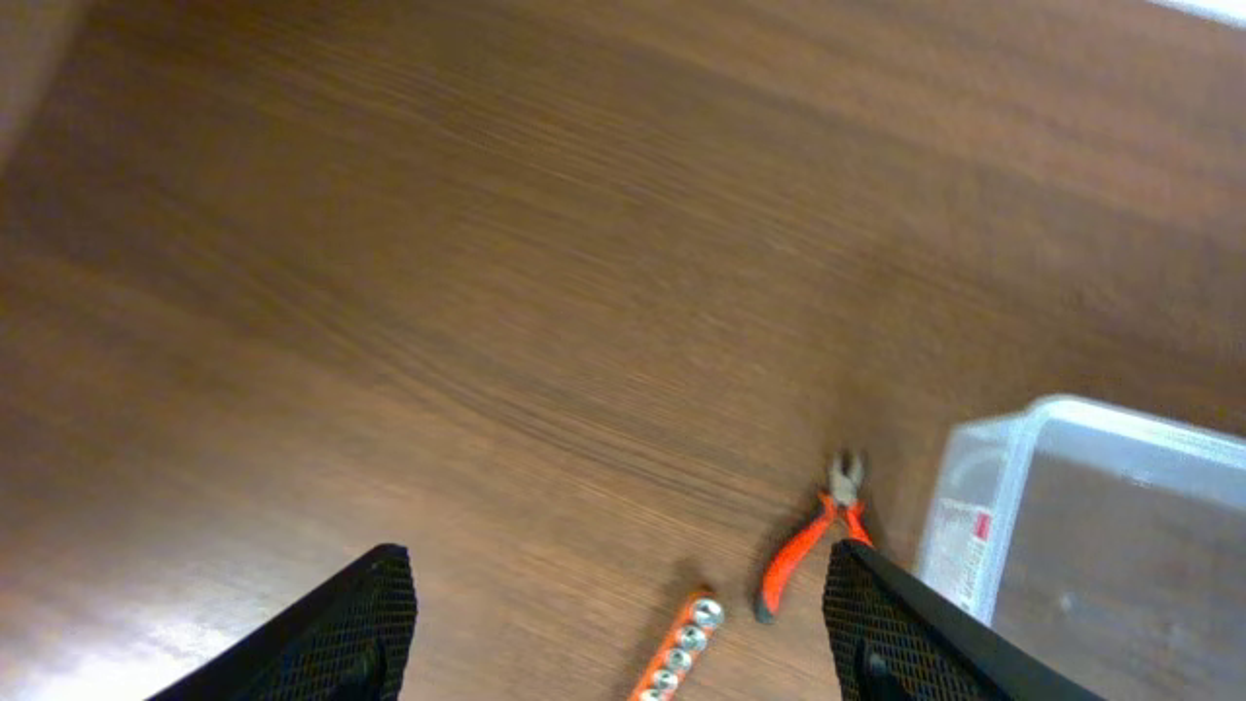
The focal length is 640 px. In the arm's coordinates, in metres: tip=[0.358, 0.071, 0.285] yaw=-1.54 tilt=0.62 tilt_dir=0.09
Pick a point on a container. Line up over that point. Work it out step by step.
Container: at (1083, 538)
Where the gripper would land: (645, 486)
Offset right in the picture: about 0.260 m
Offset up in the picture: about -0.030 m
Picture right, in the arm's axes = (cos(yaw), sin(yaw)) = (cos(-1.54), sin(-1.54)) = (0.031, -1.000)
Picture up, in the arm's axes = (-sin(yaw), cos(yaw)) = (1.000, 0.031)
Move = offset right * picture right + offset up * picture up = 0.260 * (0.031, -1.000) + (-0.030) * (1.000, 0.031) = (-0.022, -0.261) m
New position = tip + move = (0.358, 0.071) + (-0.022, -0.261) = (0.336, -0.190) m
Length of the move = sqrt((-0.022)^2 + (-0.261)^2) = 0.262 m
Lined up before moving (within 0.02 m)? 0.262 >= 0.02, so no
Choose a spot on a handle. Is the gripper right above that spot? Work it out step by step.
Handle: at (799, 546)
Where the gripper would land: (645, 486)
Offset right in the picture: about 0.090 m
Offset up in the picture: about -0.034 m
Picture right, in the arm's axes = (cos(yaw), sin(yaw)) = (cos(-1.54), sin(-1.54)) = (0.031, -1.000)
Picture up, in the arm's axes = (-sin(yaw), cos(yaw)) = (1.000, 0.031)
Move = offset right * picture right + offset up * picture up = 0.090 * (0.031, -1.000) + (-0.034) * (1.000, 0.031) = (-0.031, -0.091) m
New position = tip + move = (0.358, 0.071) + (-0.031, -0.091) = (0.327, -0.020) m
Length of the move = sqrt((-0.031)^2 + (-0.091)^2) = 0.096 m
Lined up (within 0.02 m)? 0.096 >= 0.02, so no
